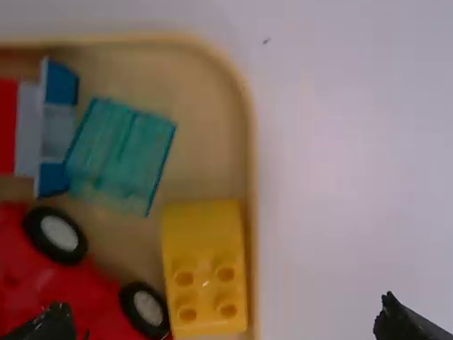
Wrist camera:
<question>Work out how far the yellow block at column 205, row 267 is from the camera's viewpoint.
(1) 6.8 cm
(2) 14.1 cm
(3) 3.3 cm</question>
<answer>2</answer>
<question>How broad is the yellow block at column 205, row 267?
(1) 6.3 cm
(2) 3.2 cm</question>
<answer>2</answer>
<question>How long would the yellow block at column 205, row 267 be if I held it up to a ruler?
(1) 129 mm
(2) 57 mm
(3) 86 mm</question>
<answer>2</answer>
